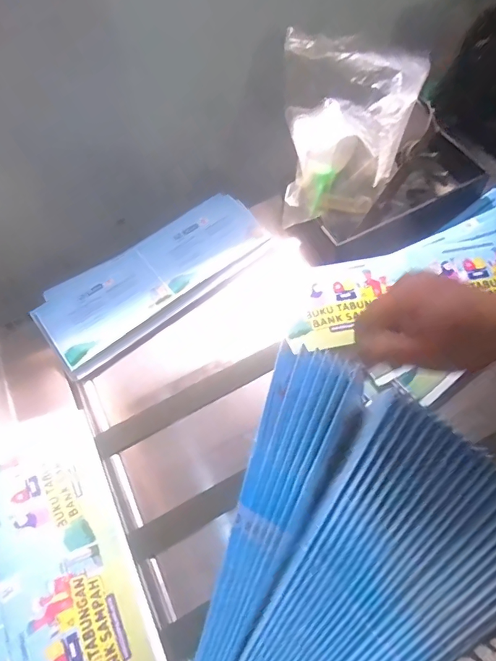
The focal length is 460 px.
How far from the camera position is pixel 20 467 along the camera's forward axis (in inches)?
18.95

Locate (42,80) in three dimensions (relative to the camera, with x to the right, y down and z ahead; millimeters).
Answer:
(-324, -394, 721)

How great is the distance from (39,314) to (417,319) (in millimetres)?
468

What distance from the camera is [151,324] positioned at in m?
0.577

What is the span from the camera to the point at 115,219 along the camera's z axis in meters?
0.842

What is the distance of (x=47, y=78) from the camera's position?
72.2 cm

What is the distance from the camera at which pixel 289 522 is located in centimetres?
36.1

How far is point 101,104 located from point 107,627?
75.2 centimetres

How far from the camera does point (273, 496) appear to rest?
36.5 cm

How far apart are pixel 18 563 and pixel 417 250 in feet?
1.759

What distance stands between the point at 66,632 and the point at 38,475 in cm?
15.0

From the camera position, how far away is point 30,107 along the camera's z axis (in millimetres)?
731

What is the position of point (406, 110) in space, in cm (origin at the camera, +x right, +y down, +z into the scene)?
(19.9, -27.6, 57.3)

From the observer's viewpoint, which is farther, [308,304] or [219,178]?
[219,178]

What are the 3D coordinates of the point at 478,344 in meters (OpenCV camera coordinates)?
(0.167, 0.010, 0.332)

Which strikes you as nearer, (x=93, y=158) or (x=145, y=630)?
(x=145, y=630)

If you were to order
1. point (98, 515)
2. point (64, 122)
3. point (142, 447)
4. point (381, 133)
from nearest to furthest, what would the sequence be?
point (98, 515), point (142, 447), point (381, 133), point (64, 122)

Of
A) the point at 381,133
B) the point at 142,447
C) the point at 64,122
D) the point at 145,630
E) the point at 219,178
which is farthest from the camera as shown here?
the point at 219,178

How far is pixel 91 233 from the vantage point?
837mm

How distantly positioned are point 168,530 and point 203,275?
303 millimetres

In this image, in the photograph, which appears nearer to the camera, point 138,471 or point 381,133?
point 138,471

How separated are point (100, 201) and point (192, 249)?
31.1 cm

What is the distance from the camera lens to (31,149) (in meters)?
0.752
